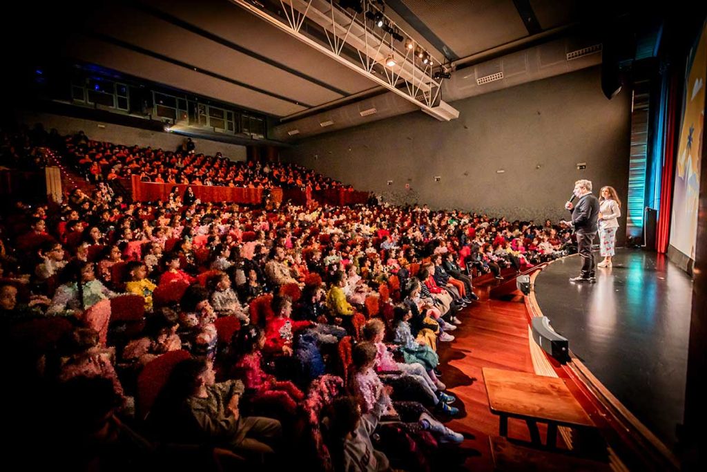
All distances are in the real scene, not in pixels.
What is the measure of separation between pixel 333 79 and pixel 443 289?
5.80 meters

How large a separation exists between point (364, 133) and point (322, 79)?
8.06 ft

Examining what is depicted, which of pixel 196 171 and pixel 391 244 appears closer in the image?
pixel 391 244

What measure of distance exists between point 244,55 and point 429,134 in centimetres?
453

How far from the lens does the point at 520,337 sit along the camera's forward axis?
2.43 meters

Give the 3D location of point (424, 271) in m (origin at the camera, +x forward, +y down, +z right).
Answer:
(2.75, 0.32, 0.64)

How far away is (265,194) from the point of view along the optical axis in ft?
25.3

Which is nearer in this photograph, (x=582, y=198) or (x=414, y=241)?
(x=582, y=198)

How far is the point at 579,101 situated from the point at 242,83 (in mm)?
7113

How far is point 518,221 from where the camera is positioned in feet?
20.6

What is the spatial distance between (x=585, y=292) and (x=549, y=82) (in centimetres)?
559

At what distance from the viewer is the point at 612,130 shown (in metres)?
5.45

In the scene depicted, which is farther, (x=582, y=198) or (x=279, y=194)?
(x=279, y=194)

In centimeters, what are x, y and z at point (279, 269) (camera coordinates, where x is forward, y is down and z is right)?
(283, 31, -69)

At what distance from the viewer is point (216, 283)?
2.17 meters

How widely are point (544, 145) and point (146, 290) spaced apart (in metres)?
7.02

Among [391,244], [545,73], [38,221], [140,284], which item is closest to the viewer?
[140,284]

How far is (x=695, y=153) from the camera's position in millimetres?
2332

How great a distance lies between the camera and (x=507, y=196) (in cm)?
668

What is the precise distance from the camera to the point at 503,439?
1.25 metres

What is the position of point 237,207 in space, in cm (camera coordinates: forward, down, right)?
(595, -55, -225)

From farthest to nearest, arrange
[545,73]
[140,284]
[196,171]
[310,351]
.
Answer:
[196,171], [545,73], [140,284], [310,351]

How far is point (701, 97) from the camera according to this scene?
2.27 metres
